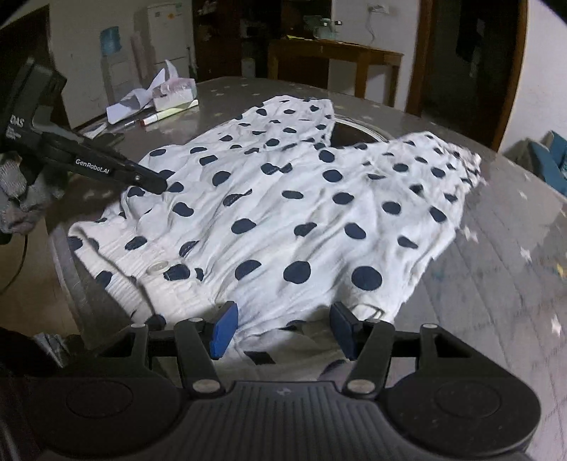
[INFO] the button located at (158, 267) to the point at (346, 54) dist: 64.2 inches
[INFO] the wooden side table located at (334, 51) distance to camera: 49.8 inches
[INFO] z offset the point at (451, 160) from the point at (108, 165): 6.6 inches
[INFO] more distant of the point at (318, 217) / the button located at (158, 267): The point at (318, 217)
